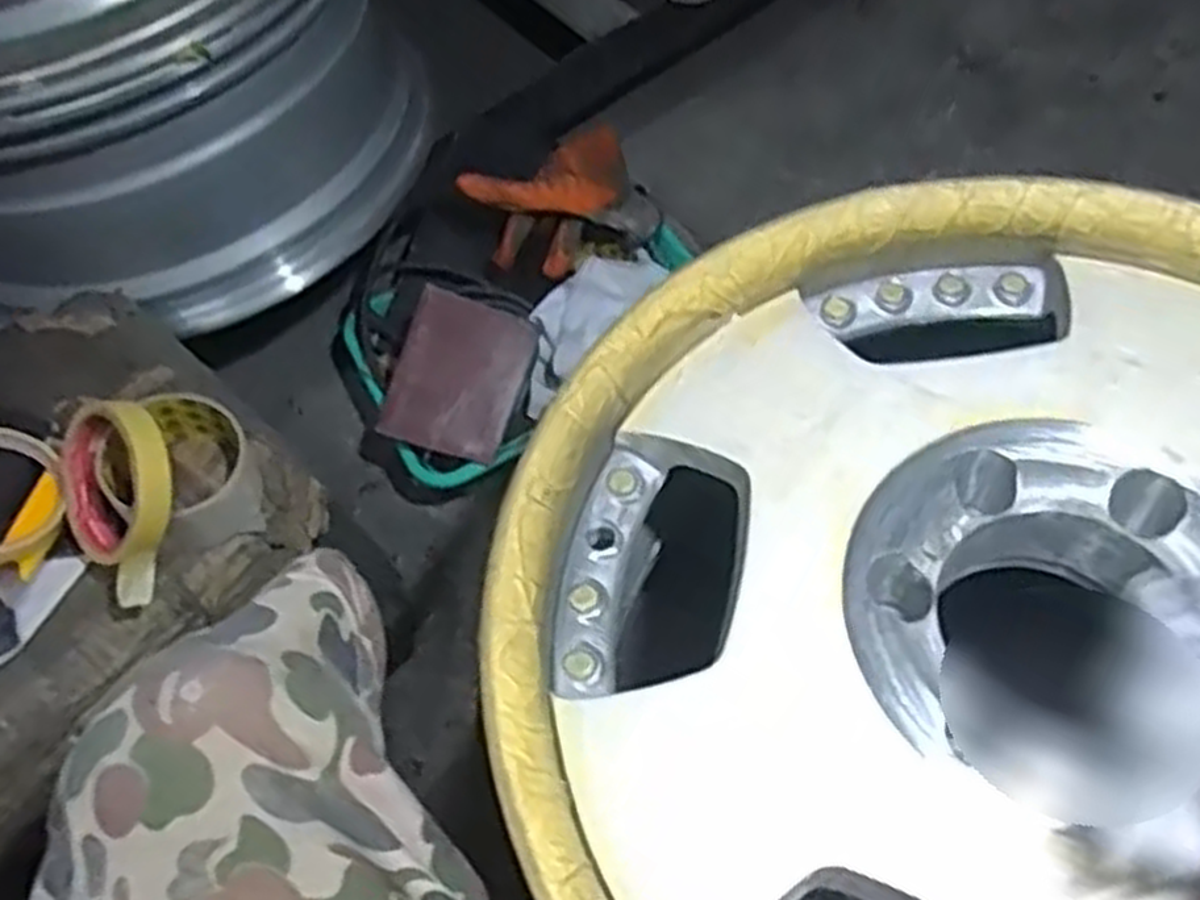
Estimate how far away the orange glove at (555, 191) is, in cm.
91.1
